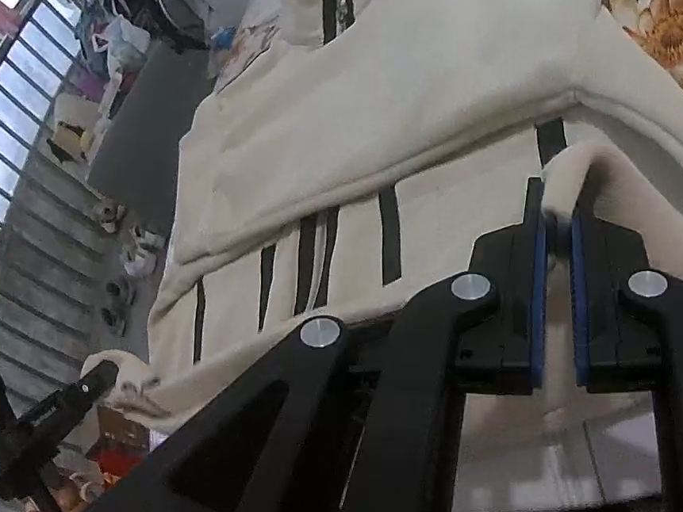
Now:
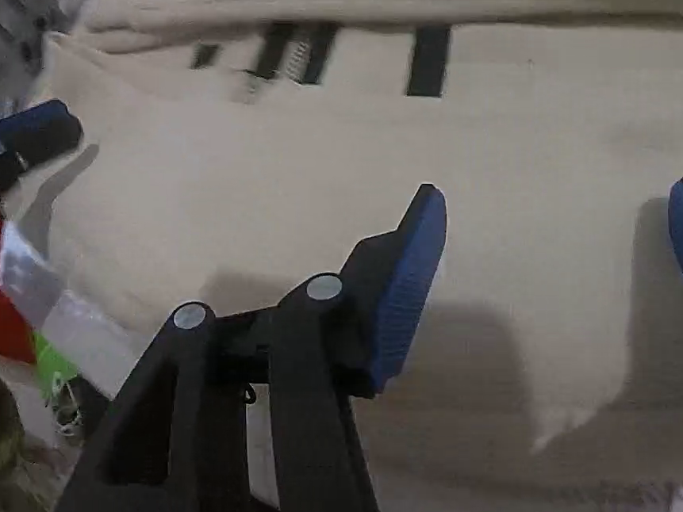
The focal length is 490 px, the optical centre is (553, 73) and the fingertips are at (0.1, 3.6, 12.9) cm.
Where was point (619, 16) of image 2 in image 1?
[479, 140]
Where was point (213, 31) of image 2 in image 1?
[268, 236]
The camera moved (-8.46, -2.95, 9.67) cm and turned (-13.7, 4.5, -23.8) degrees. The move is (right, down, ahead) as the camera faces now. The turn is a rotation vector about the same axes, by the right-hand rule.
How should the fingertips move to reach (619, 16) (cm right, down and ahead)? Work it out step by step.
In image 1: (479, 140)
Lens distortion: small
With the camera's turn undone = (479, 140) rotated by (13.7, -4.5, 23.8) degrees = (443, -19)
Shift in x = 443 - 619 = -176 px
Pixels from centre = 443 - 553 = -110 px
Depth = (focal length * move right - pixels from centre * move ahead) / shift = (490 * (-8.46) - (-110) * 9.67) / (-176) = (-4145.4 - (-1063.7)) / (-176) = -3081.7 / (-176) = 17.5 cm
Right of the camera = (x - centre x) * depth / focal length = (619 - 553) * 17.5 / 490 = 2.4 cm
Down from the camera = (y - centre y) * depth / focal length = (16 - 73) * 17.5 / 490 = -2.0 cm
From the fingertips = (right, down, depth) - fingertips = (2.4, -2.0, 17.5) - (0.1, 3.6, 12.9) = (2.3, -5.6, 4.6) cm
Is that point where the fingertips would close? no
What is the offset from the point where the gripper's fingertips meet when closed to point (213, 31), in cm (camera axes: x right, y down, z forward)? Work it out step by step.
In image 1: (268, 236)
Lens distortion: too large to triangulate
Depth ~ 19.8 cm
Right of the camera ~ -16.7 cm
Down from the camera ~ -2.1 cm
From the fingertips = (right, down, depth) - fingertips = (-16.7, -2.1, 19.8) - (0.1, 3.6, 12.9) = (-16.8, -5.7, 6.9) cm
Is that point where the fingertips would close? no
